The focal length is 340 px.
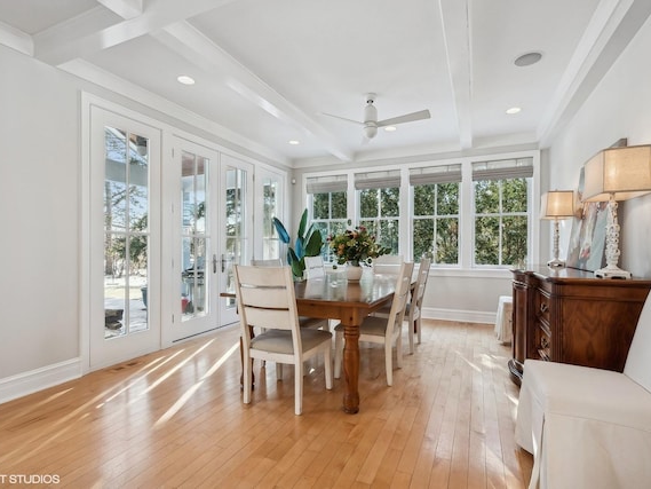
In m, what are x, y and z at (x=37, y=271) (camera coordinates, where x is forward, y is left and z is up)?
(2.73, 2.25, -0.21)

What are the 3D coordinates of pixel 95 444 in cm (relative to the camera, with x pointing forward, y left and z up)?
(195, 129, -112)

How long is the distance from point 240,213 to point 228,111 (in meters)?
1.48

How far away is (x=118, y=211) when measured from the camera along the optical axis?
337cm

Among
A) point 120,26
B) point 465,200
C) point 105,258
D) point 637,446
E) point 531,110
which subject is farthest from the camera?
point 465,200

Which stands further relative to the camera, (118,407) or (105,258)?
(105,258)

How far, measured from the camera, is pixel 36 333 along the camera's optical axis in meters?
2.72

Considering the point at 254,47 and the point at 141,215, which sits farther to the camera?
the point at 141,215

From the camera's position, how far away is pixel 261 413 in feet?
7.56

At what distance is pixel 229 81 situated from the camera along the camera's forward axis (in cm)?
305

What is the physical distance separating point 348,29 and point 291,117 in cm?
149

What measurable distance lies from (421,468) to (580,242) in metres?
2.37

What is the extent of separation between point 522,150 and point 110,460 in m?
5.51

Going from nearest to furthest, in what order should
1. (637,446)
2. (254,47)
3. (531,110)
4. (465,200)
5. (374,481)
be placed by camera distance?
(637,446)
(374,481)
(254,47)
(531,110)
(465,200)

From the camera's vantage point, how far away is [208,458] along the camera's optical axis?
182cm

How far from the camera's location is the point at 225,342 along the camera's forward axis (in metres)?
4.02

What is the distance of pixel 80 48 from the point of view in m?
2.52

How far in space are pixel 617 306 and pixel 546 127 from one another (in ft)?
9.98

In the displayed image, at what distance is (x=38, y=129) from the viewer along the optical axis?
275 cm

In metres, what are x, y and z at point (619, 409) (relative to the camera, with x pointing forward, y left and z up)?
(1.36, -1.18, -0.66)

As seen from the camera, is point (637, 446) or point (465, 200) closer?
point (637, 446)

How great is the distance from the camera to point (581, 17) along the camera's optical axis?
232 cm

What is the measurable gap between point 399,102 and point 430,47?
3.36 feet
